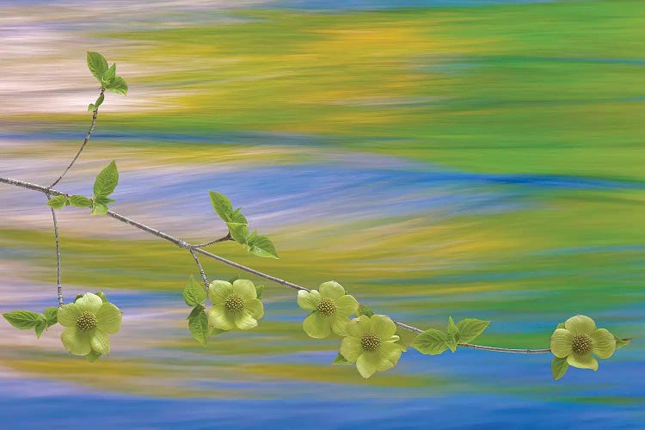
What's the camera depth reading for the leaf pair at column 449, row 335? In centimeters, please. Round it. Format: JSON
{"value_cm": 156}
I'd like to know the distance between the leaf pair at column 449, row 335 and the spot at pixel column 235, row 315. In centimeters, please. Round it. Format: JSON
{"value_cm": 27}
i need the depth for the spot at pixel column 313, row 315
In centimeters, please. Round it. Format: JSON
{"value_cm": 158}
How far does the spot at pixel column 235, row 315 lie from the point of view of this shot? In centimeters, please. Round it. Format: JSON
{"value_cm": 155}
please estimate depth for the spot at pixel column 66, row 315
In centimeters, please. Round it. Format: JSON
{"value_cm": 152}
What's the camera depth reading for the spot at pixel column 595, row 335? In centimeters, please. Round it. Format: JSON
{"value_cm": 161}
